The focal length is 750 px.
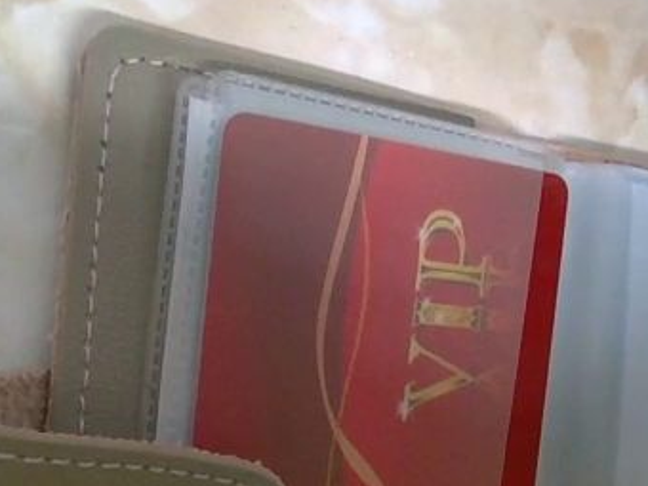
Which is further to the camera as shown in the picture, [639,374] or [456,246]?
[639,374]

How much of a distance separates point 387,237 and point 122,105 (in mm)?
38

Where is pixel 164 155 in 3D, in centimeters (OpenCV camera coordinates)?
(-2.0, -1.1, 9.4)

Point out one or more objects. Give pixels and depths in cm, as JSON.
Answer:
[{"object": "open card holder", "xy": [109, 243], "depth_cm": 9.1}, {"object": "red card", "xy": [366, 433], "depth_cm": 9.9}]

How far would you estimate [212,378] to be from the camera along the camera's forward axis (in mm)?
91

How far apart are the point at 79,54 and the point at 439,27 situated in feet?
0.184

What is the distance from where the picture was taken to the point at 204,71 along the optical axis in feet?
0.327

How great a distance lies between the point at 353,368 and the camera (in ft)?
0.323

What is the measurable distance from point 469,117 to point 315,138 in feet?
0.116

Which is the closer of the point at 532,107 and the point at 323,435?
the point at 323,435

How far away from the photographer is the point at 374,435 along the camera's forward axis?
99 mm

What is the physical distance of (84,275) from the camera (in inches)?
3.55

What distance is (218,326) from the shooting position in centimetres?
9.2

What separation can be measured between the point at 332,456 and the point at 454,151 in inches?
1.80

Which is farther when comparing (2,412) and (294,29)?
(294,29)

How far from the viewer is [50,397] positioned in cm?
8.8

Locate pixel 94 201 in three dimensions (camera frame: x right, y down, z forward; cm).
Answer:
(-2.8, -0.5, 9.1)

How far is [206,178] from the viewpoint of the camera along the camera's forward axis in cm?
9.4
